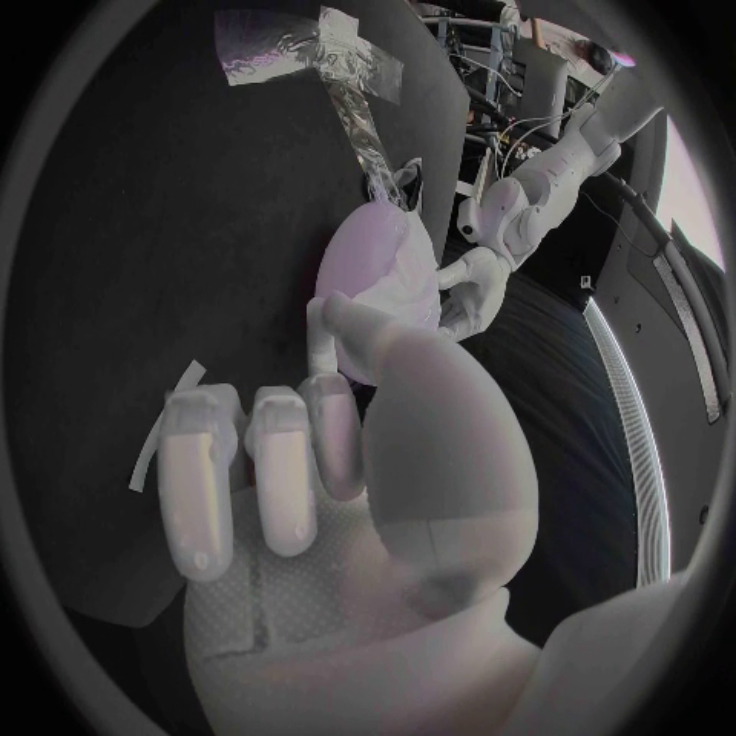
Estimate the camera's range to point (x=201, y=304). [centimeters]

15.0

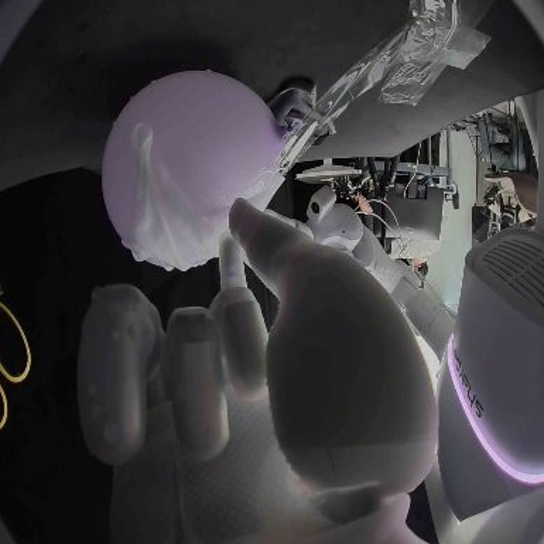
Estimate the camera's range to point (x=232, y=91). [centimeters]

11.7

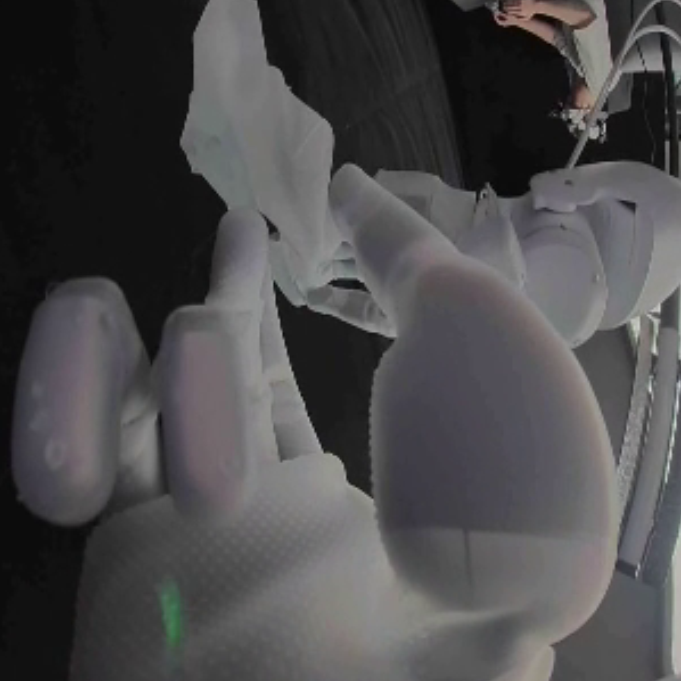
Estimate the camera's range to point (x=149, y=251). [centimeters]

44.5

